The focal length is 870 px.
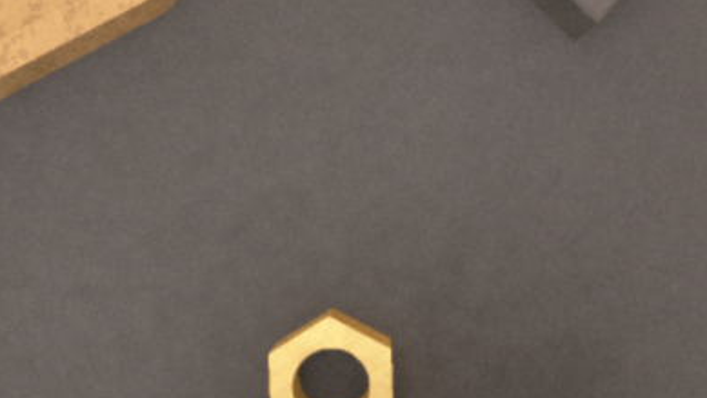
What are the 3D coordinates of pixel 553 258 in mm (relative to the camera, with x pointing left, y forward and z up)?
(-46, 196, -14)

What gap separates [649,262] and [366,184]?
0.222 feet

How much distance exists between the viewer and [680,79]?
0.195 metres

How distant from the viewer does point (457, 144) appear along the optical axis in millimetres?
197

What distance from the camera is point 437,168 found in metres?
0.197

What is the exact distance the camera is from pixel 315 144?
0.649 ft

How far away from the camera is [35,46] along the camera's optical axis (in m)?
0.186

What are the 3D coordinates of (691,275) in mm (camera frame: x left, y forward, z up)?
(-78, 195, -18)

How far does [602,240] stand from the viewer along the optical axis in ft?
0.642

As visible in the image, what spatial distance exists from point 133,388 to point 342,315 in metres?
0.050

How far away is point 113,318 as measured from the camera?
0.655ft

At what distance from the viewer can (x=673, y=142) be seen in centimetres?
19.5

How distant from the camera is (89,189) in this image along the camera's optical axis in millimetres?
200

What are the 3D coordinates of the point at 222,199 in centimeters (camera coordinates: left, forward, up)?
(2.9, 19.9, 0.0)
